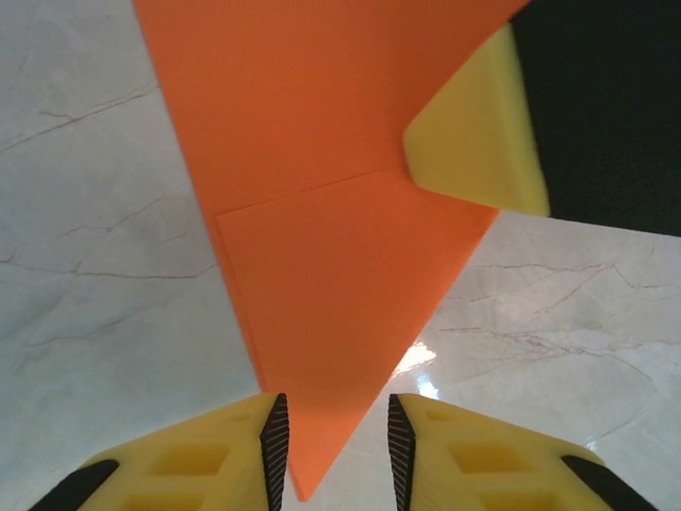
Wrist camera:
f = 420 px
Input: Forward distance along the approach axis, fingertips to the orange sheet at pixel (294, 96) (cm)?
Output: approximately 6.5 cm
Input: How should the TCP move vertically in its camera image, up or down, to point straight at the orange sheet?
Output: up
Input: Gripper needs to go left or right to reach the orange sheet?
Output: left
